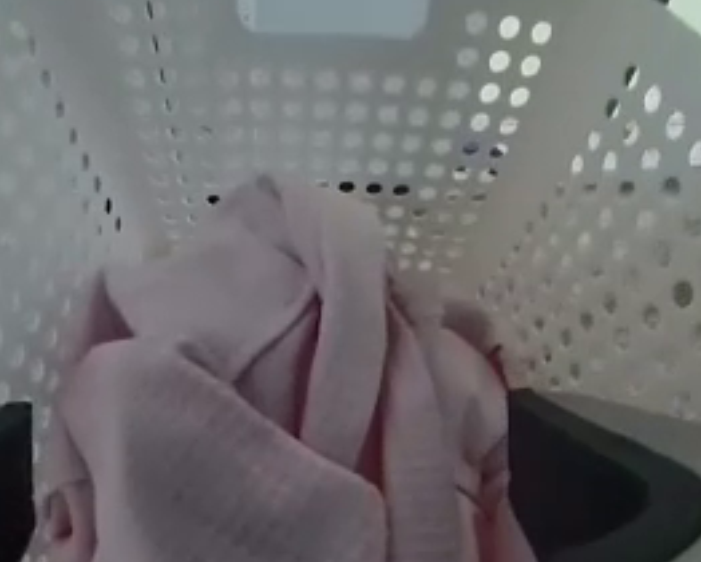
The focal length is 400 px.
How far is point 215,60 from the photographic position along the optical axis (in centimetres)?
17.0

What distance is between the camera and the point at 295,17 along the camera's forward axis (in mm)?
799

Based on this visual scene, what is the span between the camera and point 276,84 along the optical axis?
18.1 cm

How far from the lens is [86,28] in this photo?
14.6 centimetres

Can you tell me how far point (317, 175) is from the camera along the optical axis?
22.5 cm

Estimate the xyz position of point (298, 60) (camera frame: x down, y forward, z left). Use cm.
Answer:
(-10.4, 17.1, 2.3)

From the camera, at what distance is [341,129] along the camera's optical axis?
20.3cm

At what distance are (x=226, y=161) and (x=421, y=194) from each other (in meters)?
0.118

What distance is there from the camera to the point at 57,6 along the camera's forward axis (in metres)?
0.130

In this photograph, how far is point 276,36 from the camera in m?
0.161

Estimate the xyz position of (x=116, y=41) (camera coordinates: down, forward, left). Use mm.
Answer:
(-117, 156, 115)

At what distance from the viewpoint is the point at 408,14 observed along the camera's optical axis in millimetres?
847

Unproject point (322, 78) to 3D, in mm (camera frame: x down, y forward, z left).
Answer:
(-98, 180, 12)
